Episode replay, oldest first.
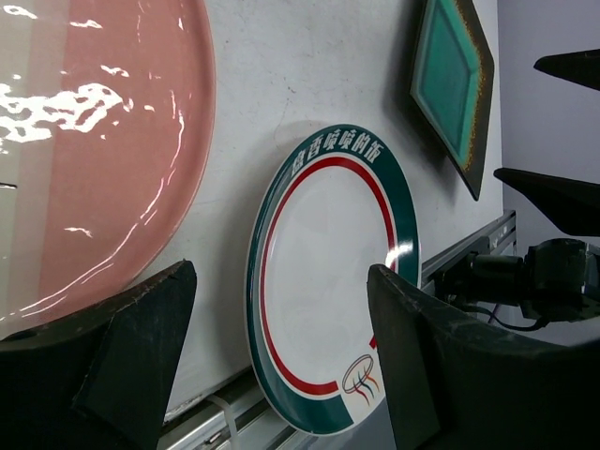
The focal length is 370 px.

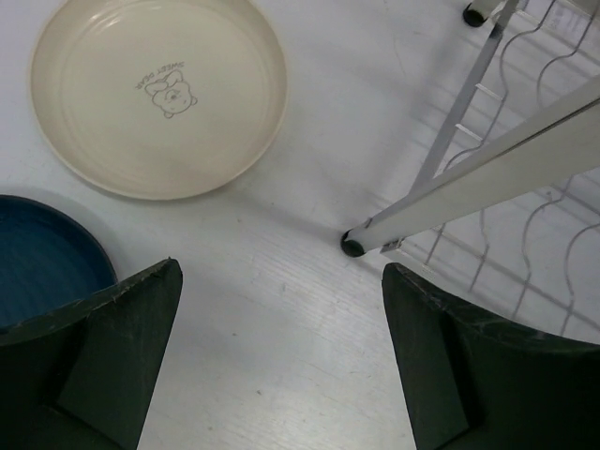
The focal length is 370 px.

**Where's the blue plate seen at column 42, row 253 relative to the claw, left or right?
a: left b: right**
a

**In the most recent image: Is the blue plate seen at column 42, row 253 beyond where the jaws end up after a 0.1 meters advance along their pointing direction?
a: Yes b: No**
b

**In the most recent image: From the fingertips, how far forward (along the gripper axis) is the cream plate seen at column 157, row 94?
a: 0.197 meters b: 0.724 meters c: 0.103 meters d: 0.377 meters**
a

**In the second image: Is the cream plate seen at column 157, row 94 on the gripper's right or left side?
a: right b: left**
b

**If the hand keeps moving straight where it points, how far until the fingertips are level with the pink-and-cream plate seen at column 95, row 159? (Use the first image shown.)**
0.026 meters

